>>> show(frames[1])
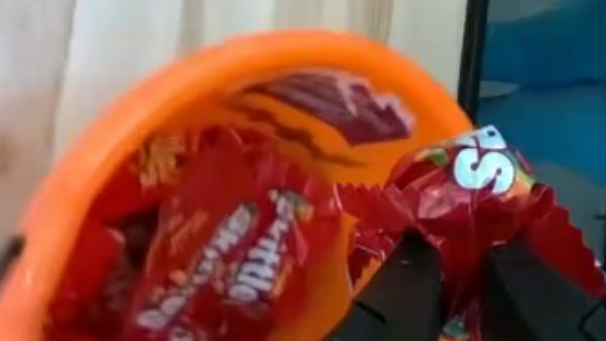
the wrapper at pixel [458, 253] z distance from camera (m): 0.095
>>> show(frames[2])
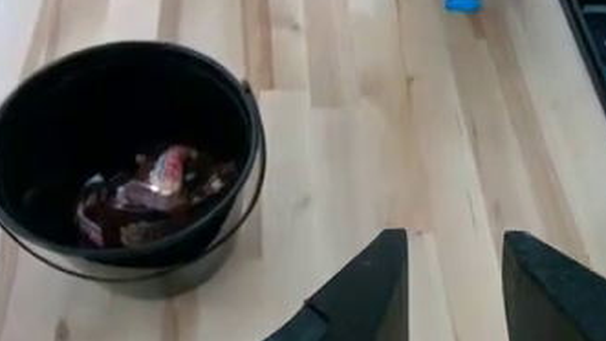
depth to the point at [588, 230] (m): 0.459
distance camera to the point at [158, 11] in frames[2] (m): 0.568
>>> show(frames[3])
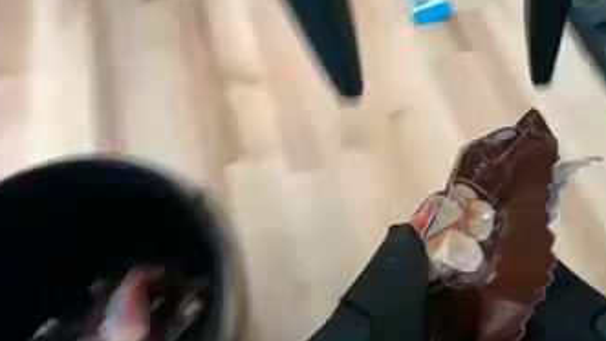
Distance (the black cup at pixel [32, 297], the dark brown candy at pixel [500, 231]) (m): 0.340
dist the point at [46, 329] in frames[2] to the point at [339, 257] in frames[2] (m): 0.196
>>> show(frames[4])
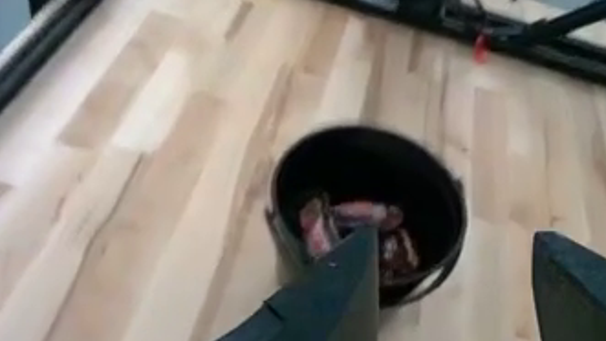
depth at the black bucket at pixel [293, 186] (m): 0.472
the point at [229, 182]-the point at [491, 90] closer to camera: point at [229, 182]
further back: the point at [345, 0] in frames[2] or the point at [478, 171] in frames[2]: point at [345, 0] in frames[2]
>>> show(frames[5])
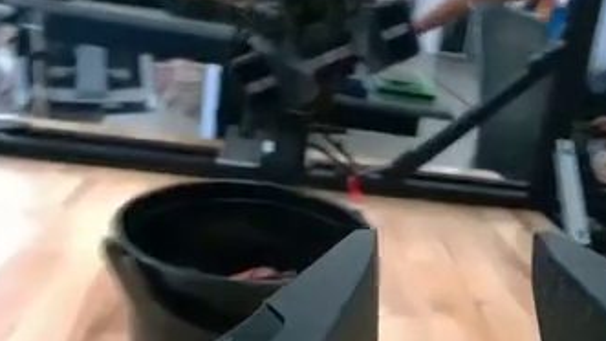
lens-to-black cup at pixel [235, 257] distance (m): 0.424
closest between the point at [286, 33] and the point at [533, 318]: point at [533, 318]
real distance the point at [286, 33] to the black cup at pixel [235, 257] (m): 0.258
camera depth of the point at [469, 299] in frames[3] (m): 0.081
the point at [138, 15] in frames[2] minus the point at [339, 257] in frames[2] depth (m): 0.119
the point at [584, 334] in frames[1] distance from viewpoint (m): 0.063
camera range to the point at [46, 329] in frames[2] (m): 0.417
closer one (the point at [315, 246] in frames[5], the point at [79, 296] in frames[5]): point at [315, 246] in frames[5]
